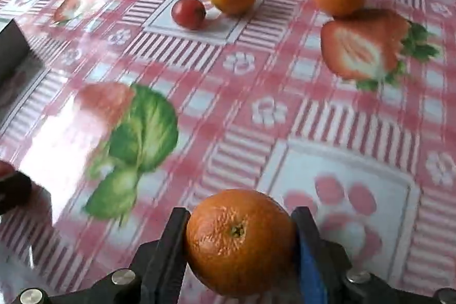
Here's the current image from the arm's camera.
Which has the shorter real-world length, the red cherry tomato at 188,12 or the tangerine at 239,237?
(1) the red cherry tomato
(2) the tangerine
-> 1
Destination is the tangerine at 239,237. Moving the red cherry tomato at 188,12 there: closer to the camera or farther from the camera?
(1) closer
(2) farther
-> 1
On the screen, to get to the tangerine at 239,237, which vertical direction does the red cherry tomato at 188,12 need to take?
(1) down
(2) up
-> 1
